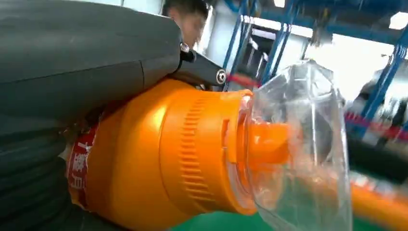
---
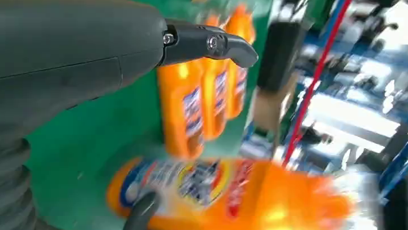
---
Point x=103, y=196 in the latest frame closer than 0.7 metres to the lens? yes
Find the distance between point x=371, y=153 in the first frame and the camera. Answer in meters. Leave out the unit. 0.623
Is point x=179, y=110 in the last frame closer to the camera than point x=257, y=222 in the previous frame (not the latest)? no
